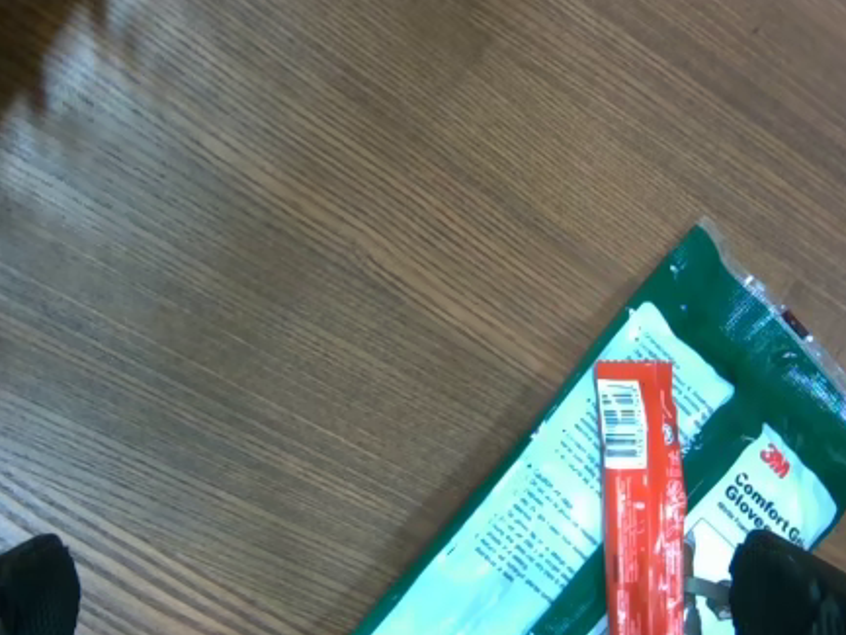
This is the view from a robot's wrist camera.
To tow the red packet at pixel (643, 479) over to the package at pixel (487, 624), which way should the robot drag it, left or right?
left

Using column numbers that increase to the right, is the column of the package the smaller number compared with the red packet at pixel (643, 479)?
yes

